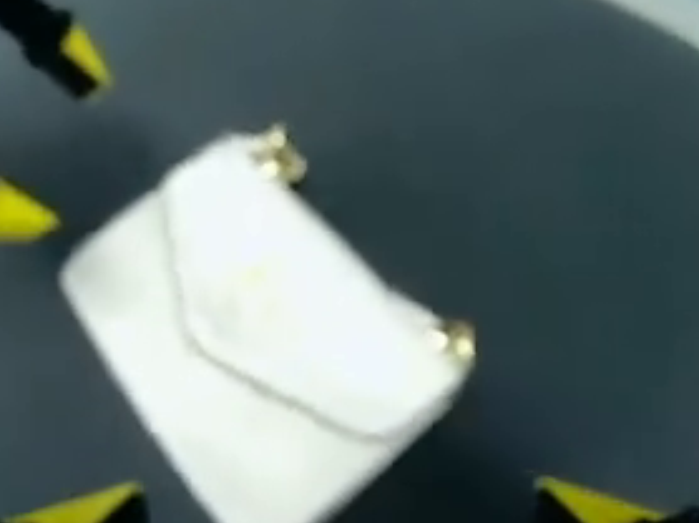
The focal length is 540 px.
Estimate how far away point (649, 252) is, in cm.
28.6
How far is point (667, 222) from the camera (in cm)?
29.0
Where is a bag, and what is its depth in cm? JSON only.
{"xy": [265, 333], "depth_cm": 25.6}
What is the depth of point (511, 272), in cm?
30.1
